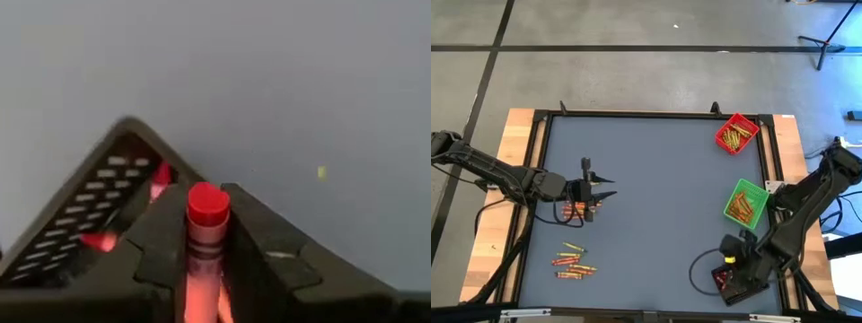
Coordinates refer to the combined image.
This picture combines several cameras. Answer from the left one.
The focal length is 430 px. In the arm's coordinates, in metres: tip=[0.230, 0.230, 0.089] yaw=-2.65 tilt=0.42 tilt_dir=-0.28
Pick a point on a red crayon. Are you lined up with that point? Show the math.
Red crayon: pixel (206, 242)
Going straight down, the gripper lands at: (250, 158)
Error right in the picture: about 0.004 m
Error up in the picture: about -0.005 m
Picture right, in the arm's axes = (cos(yaw), sin(yaw)) = (cos(-2.65), sin(-2.65)) = (-0.882, -0.472)
Picture up, in the arm's axes = (-sin(yaw), cos(yaw)) = (0.472, -0.882)
Move = error right * picture right + error up * picture up = 0.004 * (-0.882, -0.472) + (-0.005) * (0.472, -0.882) = (-0.006, 0.003) m
New position = tip + move = (0.230, 0.230) + (-0.006, 0.003) = (0.224, 0.233) m
Length of the move = sqrt((-0.006)^2 + 0.003^2) = 0.007 m
Lined up (within 0.02 m)? 0.007 < 0.02, so yes
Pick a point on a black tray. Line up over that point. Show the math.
Black tray: pixel (76, 213)
Going straight down, the gripper lands at: (250, 158)
Error right in the picture: about -0.065 m
Error up in the picture: about -0.021 m
Picture right, in the arm's axes = (cos(yaw), sin(yaw)) = (cos(-2.65), sin(-2.65)) = (-0.882, -0.472)
Picture up, in the arm's axes = (-sin(yaw), cos(yaw)) = (0.472, -0.882)
Move = error right * picture right + error up * picture up = -0.065 * (-0.882, -0.472) + (-0.021) * (0.472, -0.882) = (0.047, 0.049) m
New position = tip + move = (0.230, 0.230) + (0.047, 0.049) = (0.277, 0.279) m
Length of the move = sqrt(0.047^2 + 0.049^2) = 0.068 m
Lined up before moving (within 0.02 m)? 0.068 >= 0.02, so no
